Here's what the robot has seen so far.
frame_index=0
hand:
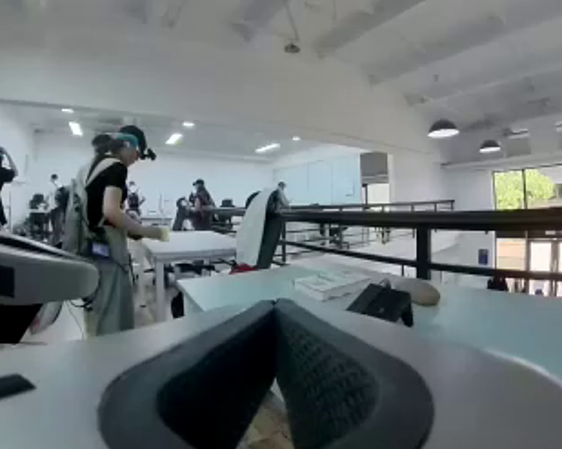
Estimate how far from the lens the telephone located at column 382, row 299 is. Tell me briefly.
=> Roughly 0.67 m.
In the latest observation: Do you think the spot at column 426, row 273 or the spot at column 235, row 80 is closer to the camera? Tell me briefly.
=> Should be the spot at column 426, row 273.
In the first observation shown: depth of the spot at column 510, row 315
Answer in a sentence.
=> It's about 0.64 m away.
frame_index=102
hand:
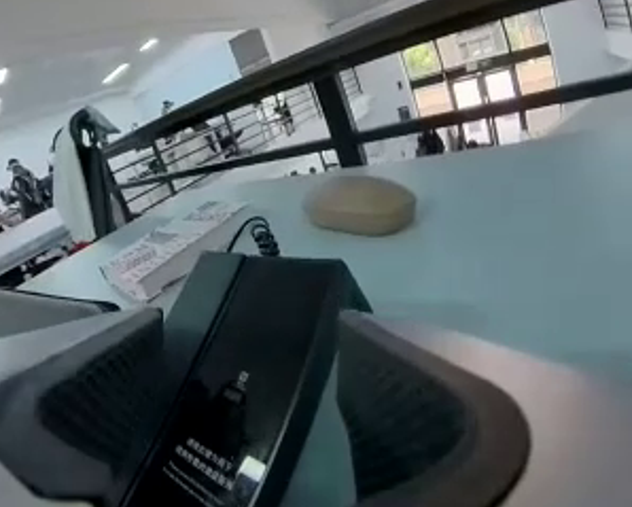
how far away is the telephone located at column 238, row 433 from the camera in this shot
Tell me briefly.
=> Depth: 0.15 m.
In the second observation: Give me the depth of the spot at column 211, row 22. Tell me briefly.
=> 3.41 m from the camera.
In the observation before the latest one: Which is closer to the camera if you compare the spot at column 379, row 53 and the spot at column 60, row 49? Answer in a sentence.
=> It looks like the spot at column 60, row 49 is nearer.
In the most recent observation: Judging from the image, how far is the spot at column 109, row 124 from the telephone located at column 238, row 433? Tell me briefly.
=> About 1.30 m.
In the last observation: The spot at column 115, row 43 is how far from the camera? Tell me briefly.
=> Approximately 2.65 m.
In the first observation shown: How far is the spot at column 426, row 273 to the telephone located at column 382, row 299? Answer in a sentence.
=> My estimate is 0.64 m.
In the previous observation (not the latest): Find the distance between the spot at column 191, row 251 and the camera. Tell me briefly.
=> Depth: 1.87 m.
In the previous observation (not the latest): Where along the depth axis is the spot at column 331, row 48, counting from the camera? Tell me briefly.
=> Depth: 3.83 m.
